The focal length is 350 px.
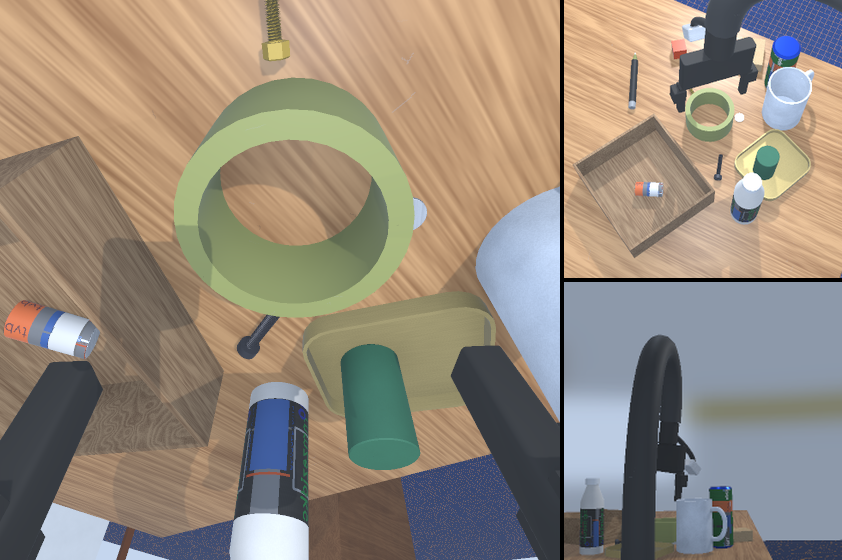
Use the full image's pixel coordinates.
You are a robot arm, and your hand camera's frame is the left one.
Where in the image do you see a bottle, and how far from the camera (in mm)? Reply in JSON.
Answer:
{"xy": [274, 477], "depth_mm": 236}

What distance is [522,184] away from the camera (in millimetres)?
173

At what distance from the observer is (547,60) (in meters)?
0.14

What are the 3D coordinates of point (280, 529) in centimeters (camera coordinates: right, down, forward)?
(0.0, 15.1, 21.5)

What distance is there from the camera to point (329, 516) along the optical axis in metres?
1.06

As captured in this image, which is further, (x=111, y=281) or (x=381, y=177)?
(x=111, y=281)

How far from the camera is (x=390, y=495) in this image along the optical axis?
1.31m

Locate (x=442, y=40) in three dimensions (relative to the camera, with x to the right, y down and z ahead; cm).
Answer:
(6.3, -9.3, 13.8)

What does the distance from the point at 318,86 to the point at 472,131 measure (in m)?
0.07

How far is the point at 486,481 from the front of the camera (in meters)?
2.29

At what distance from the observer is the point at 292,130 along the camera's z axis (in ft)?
0.38

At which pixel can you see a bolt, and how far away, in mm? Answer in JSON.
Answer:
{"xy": [275, 40], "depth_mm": 135}

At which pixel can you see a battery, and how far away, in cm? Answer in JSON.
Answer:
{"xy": [51, 329], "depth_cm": 22.9}

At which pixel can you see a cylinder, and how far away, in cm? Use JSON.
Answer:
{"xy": [377, 409], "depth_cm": 21.2}

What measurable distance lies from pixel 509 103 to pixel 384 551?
1365mm

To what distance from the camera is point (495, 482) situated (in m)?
2.30

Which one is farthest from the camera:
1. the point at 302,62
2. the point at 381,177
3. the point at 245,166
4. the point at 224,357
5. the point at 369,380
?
the point at 224,357

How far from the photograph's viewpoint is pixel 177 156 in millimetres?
174

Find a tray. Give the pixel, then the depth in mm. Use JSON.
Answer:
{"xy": [409, 340], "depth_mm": 246}

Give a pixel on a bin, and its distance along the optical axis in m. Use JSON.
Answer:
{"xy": [112, 295], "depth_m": 0.174}

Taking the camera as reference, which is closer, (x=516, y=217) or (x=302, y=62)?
(x=302, y=62)

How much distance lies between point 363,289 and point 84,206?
13.5 cm

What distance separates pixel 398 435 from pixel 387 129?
0.16 metres
